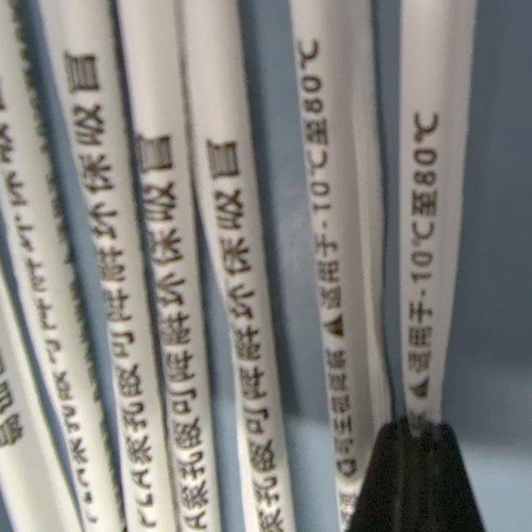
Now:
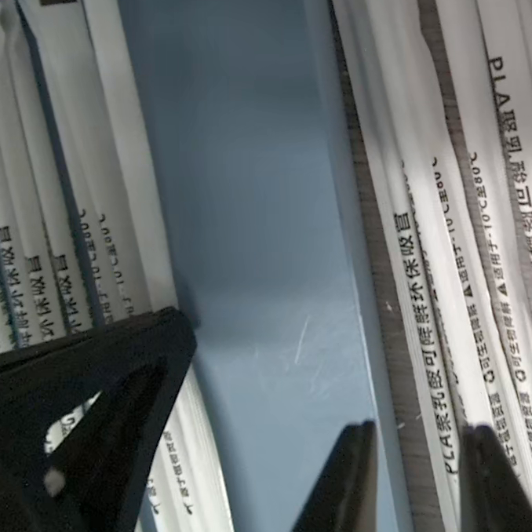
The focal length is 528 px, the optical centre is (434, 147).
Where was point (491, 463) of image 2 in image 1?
on the gripper
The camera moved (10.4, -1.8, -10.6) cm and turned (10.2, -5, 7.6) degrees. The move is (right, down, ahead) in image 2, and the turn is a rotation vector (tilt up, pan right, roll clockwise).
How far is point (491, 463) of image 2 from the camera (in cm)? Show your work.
Same point in image 1: it moves with the camera, so can't triangulate
Estimated depth ≈ 8.5 cm
